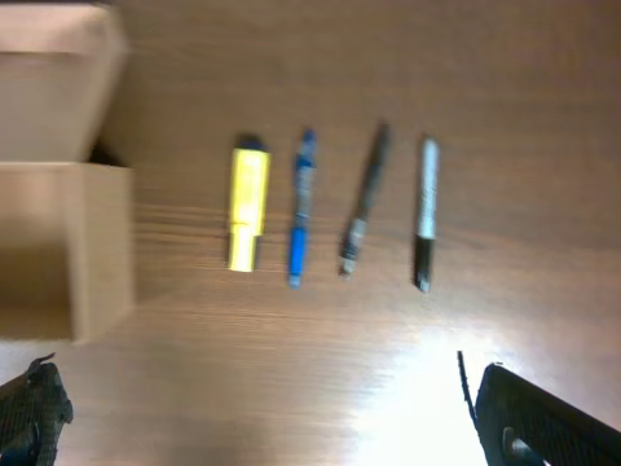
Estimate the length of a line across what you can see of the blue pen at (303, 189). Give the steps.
Actual size ≈ 14.6 cm
Edges: (296, 288), (308, 129)
Apparent size = √((308 − 296)² + (288 − 129)²) = 159 px
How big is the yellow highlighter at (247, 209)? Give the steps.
Actual size ≈ 12.1 cm
Edges: (244, 271), (252, 138)
Apparent size = √((252 − 244)² + (271 − 138)²) = 133 px
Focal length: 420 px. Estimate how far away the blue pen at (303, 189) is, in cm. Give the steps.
Distance = focal length × actual size / apparent size = 420 × 14.6 / 159 = 38.6 cm
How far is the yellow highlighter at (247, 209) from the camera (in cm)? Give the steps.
Distance = focal length × actual size / apparent size = 420 × 12.1 / 133 = 38.2 cm
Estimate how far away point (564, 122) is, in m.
0.370
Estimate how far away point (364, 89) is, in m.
0.374
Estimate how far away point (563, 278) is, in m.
0.387
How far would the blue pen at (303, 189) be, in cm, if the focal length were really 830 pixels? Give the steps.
Distance = focal length × actual size / apparent size = 830 × 14.6 / 159 = 76.2 cm
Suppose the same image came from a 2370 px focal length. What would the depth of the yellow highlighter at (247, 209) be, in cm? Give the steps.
Distance = focal length × actual size / apparent size = 2370 × 12.1 / 133 = 215.6 cm
